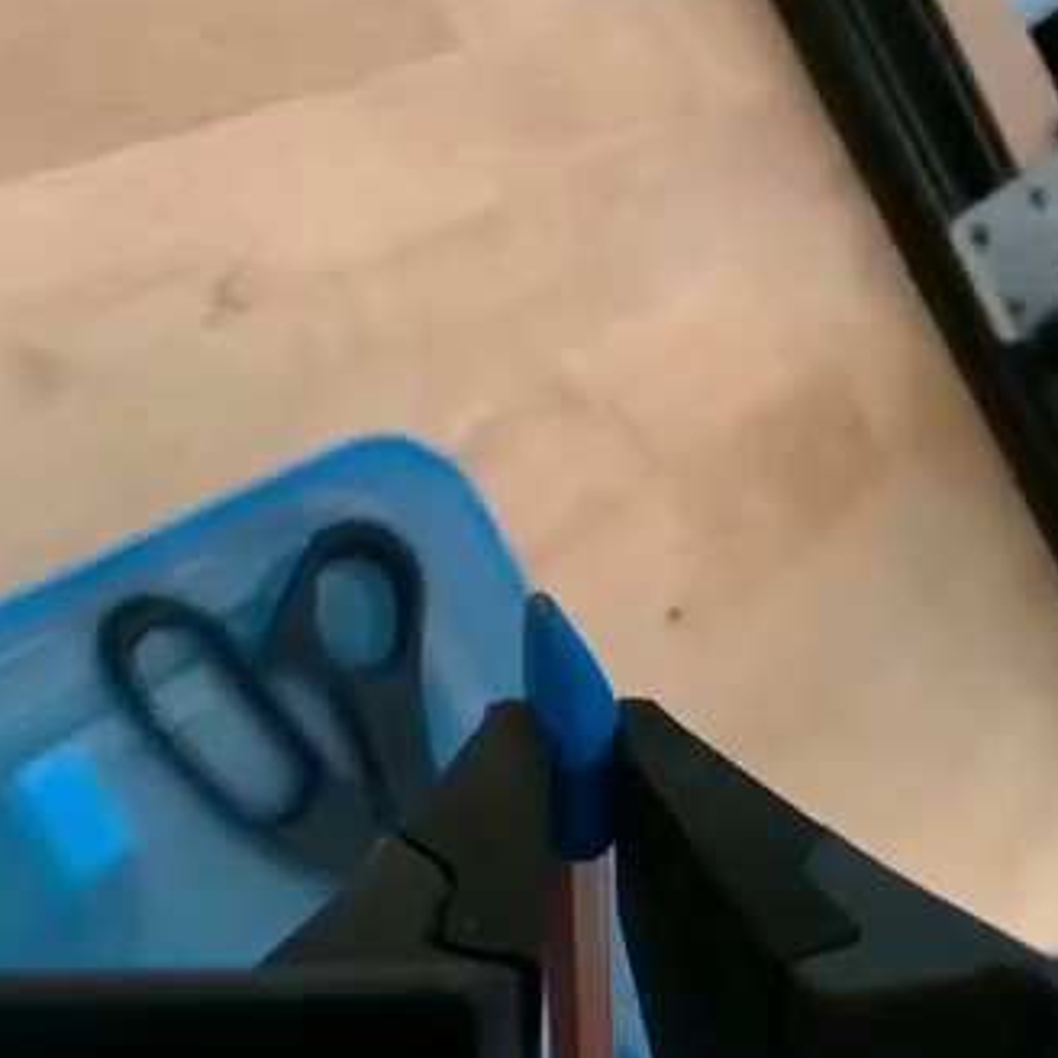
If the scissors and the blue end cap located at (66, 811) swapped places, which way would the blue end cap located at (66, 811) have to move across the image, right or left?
Right
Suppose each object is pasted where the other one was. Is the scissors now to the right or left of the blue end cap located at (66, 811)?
Left
